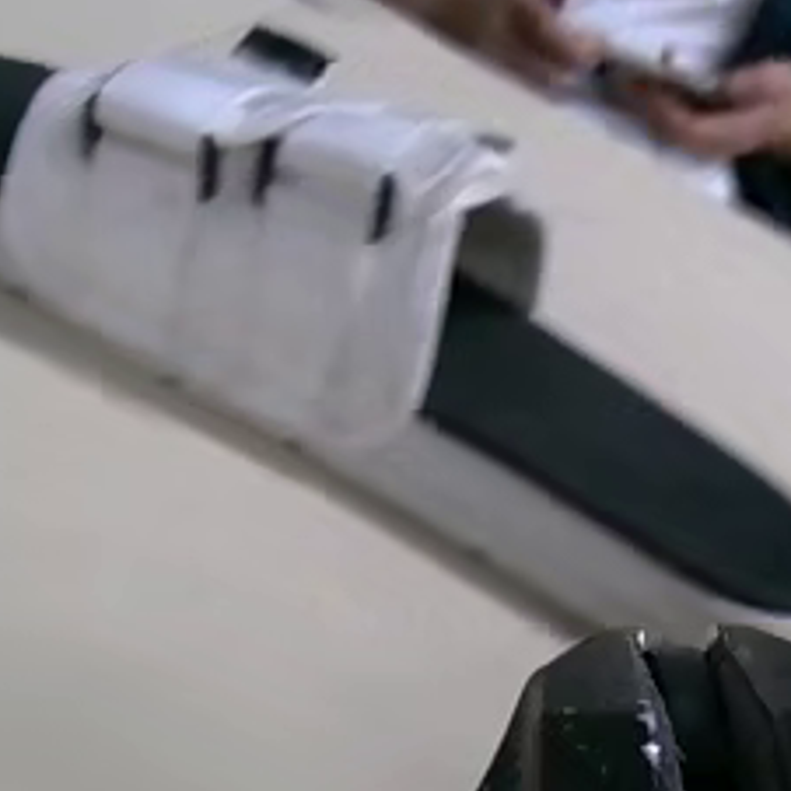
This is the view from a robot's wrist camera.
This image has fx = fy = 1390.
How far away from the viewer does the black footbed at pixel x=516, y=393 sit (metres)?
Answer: 0.353 m
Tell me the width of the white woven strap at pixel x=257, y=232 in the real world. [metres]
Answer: 0.105 m
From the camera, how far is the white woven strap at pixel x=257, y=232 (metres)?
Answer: 0.310 m
